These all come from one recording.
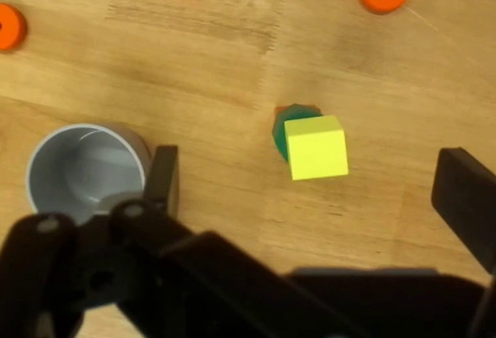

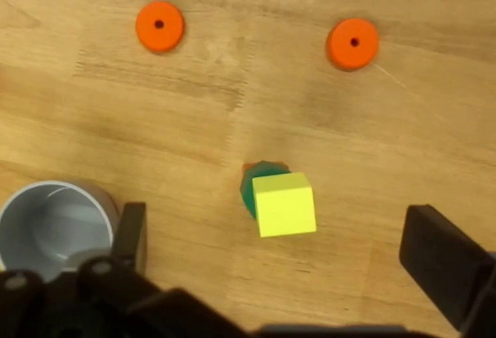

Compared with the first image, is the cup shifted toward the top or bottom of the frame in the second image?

Bottom.

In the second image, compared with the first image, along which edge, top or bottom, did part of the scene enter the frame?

Top.

